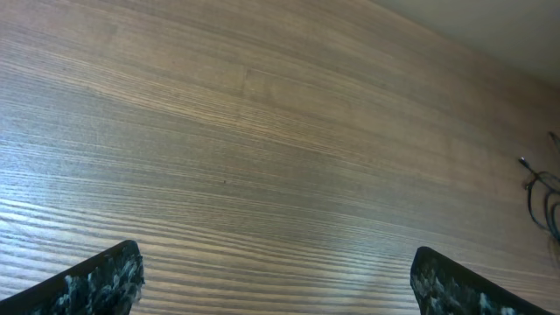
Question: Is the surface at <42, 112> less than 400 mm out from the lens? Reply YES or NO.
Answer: YES.

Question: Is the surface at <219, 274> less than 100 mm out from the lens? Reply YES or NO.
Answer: NO.

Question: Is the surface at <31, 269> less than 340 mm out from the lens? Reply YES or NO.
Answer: YES.

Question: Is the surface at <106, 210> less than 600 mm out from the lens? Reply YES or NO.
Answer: YES.

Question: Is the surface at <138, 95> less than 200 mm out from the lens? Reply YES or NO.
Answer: NO.

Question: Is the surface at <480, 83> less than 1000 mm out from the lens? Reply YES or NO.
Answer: YES.

